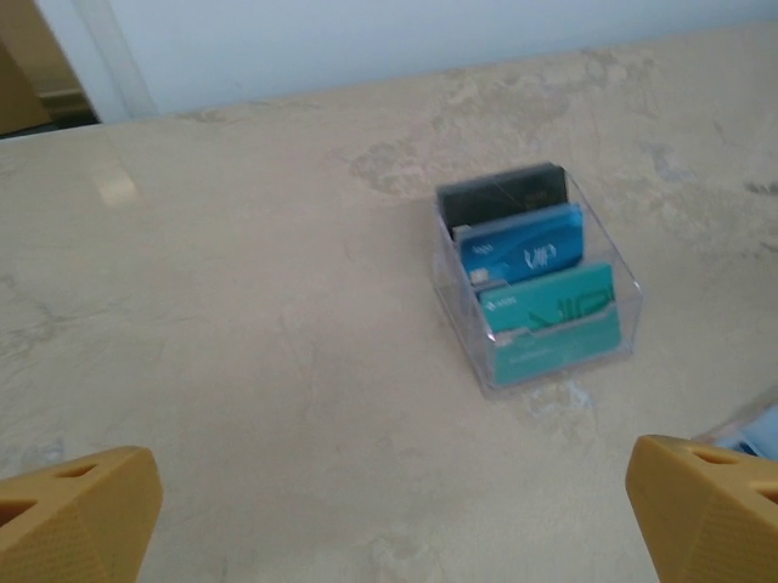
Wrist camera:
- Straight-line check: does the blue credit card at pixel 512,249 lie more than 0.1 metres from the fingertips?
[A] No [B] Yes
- B
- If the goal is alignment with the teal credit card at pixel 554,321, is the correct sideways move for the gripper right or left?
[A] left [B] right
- B
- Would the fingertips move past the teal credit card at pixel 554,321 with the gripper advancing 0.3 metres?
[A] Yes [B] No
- A
